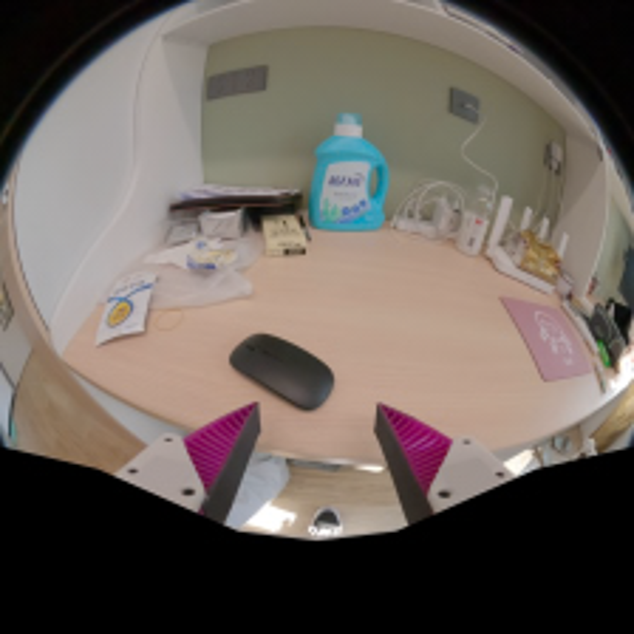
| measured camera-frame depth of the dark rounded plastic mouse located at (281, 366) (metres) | 0.24 |
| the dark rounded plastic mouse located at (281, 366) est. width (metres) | 0.05 |
